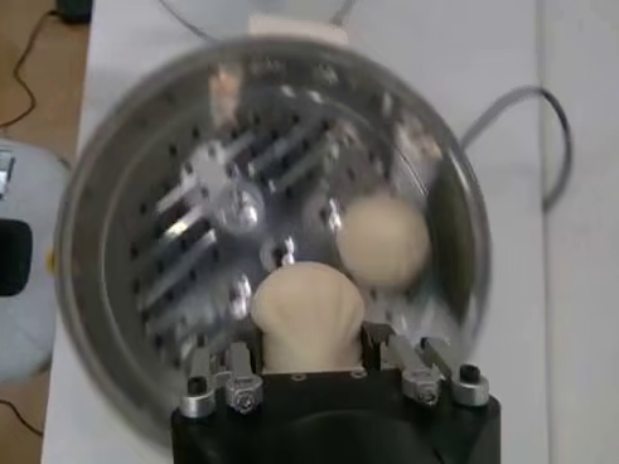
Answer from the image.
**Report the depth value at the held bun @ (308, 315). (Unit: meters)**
About 0.228 m.

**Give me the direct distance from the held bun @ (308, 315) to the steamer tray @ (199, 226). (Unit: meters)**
About 0.151 m.

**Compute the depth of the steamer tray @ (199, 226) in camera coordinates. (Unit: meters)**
About 0.339 m.

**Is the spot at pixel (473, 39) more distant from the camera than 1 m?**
Nope.

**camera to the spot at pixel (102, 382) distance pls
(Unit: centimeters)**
About 25.7 cm.

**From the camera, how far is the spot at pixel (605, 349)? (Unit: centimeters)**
About 55.6 cm.

